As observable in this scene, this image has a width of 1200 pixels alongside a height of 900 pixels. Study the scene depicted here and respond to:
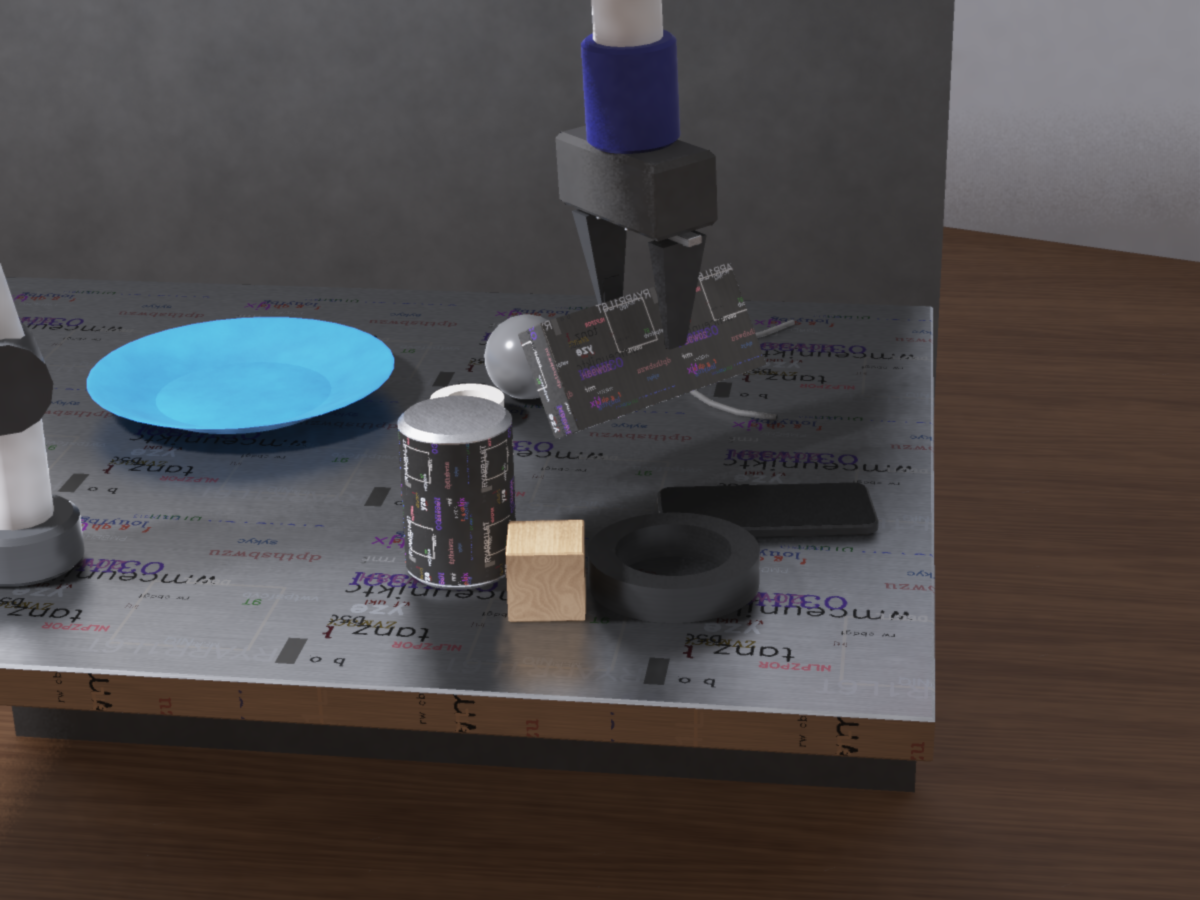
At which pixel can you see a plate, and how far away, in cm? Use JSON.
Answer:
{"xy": [240, 374], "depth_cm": 173.2}

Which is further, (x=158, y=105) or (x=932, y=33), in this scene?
(x=158, y=105)

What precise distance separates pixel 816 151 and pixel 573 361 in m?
0.631

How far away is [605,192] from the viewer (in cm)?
147.9

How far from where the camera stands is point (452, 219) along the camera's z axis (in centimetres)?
212.2

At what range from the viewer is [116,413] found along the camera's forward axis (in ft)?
5.270

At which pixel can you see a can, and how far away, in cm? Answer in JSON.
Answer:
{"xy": [456, 490], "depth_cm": 135.2}

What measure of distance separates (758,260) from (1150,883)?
0.746m

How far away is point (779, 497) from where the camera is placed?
148.8 cm

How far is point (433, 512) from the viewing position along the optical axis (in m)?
1.361

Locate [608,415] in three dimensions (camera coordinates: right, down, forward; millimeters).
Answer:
(6, -24, 1504)

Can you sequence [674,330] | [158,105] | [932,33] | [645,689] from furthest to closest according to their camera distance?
[158,105]
[932,33]
[674,330]
[645,689]

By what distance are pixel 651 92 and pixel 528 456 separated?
0.299 metres

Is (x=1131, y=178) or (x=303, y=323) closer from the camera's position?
(x=303, y=323)

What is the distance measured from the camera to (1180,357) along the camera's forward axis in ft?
11.432

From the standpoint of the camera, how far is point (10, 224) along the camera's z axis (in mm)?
2192

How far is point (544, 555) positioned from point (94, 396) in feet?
1.597

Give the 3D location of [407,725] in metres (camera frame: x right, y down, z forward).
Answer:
(-0.116, 0.166, 1.279)

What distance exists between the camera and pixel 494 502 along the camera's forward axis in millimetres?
1366
